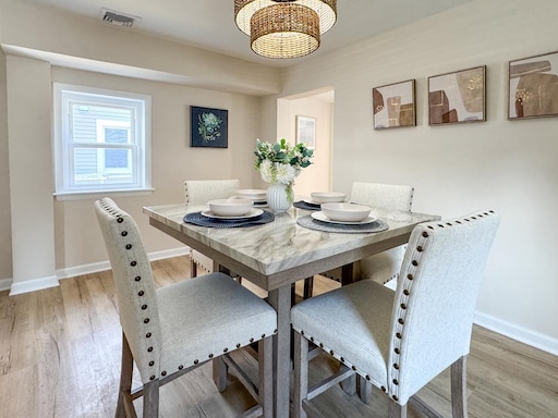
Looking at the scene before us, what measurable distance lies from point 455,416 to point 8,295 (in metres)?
3.40

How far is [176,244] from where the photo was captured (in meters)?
3.98

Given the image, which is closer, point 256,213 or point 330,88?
point 256,213

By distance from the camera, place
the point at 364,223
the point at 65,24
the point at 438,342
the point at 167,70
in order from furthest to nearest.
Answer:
the point at 167,70, the point at 65,24, the point at 364,223, the point at 438,342

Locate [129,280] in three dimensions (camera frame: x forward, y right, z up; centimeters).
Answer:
(95, -44, -21)

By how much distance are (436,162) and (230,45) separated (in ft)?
7.49

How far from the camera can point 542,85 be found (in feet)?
6.63

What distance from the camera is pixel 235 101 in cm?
428

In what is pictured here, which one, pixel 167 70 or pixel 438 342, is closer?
pixel 438 342

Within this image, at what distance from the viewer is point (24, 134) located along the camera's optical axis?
2.79 meters

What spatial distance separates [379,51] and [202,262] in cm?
243

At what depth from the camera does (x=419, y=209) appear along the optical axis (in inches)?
109

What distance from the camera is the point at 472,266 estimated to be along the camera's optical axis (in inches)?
39.9

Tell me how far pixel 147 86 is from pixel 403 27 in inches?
103

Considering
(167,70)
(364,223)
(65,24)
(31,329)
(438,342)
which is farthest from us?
(167,70)

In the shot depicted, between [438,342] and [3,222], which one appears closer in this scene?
[438,342]

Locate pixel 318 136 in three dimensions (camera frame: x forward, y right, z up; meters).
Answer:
(5.17, 0.63, 1.14)

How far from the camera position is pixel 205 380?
5.74 feet

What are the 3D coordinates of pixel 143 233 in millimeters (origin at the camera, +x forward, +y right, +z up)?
(3718, -1549, -285)

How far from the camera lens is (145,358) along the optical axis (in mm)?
998

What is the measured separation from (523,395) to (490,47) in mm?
2194

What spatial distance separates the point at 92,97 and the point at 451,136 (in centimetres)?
334

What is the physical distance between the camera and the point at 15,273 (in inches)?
111
